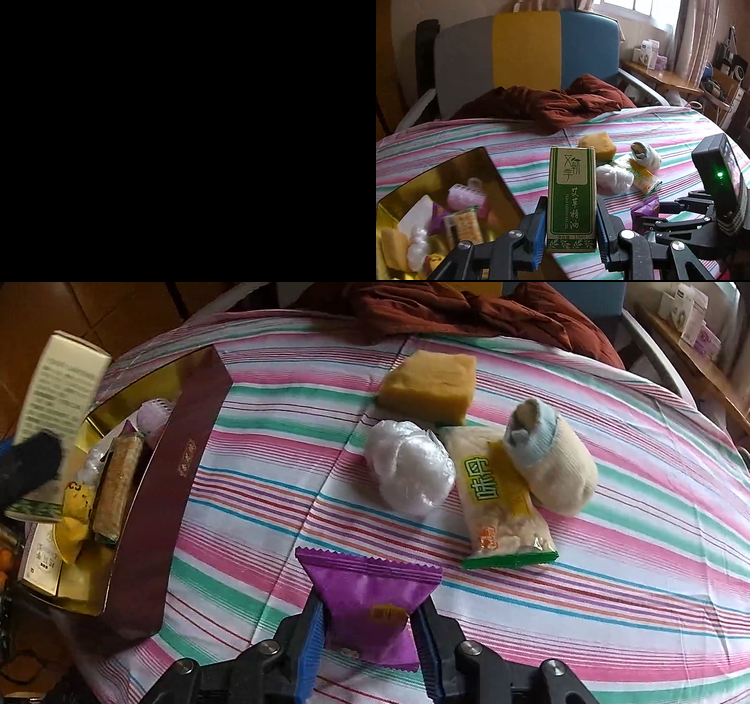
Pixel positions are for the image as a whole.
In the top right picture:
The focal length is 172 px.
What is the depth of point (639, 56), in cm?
114.4
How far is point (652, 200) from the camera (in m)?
0.229
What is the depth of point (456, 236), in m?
0.171
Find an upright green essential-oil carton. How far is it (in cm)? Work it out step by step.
Position in the image: (572, 198)
Edges: (548, 200), (596, 200)
Size in the image = 596 - 548 = 48 px
Real size ~ 2.9 cm
Distance from the camera = focal length * real size / size in the image = 172 * 2.9 / 48 = 10.4 cm
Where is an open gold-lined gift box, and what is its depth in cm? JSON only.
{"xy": [431, 173], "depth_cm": 23.6}
